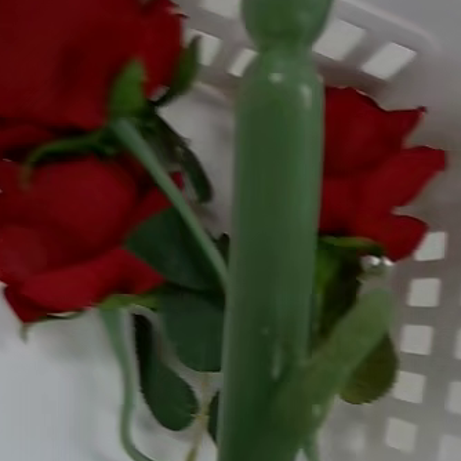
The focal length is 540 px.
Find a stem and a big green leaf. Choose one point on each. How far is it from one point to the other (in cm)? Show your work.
Stem: pixel (113, 323), depth ≈ 24.8 cm
Big green leaf: pixel (173, 402), depth ≈ 24.8 cm
Offset in the image plane ≈ 4.5 cm
Depth offset = 24.8 - 24.8 = 0.0 cm
Straight-line distance = sqrt(offset in the image plane^2 + depth offset^2) = sqrt(4.5^2 + 0.0^2) = 4.5 cm
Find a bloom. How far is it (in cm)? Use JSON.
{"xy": [48, 20], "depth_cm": 18.0}
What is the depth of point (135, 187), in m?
0.214
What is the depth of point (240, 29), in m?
0.230
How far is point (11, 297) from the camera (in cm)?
21.6
